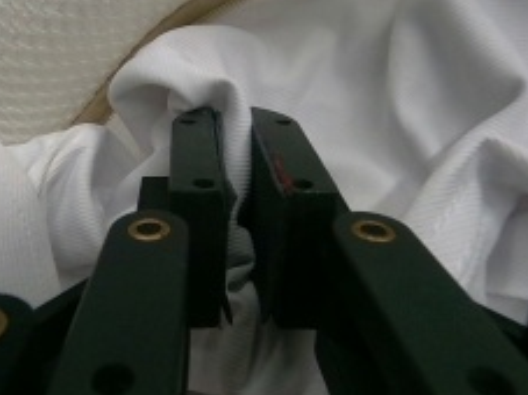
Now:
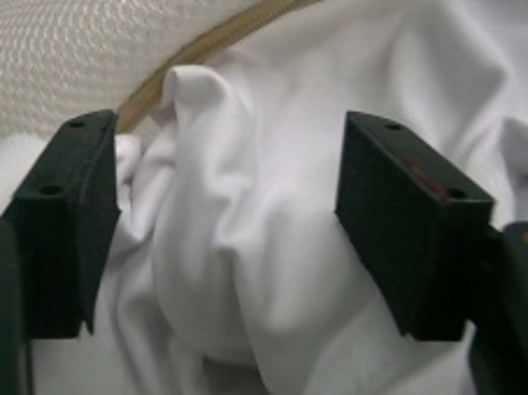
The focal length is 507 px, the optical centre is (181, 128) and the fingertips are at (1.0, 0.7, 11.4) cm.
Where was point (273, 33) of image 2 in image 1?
[259, 5]
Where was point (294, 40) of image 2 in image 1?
[281, 16]
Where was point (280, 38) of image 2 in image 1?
[266, 12]
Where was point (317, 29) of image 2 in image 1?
[306, 3]
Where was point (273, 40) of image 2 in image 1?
[258, 15]
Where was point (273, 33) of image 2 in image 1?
[259, 5]
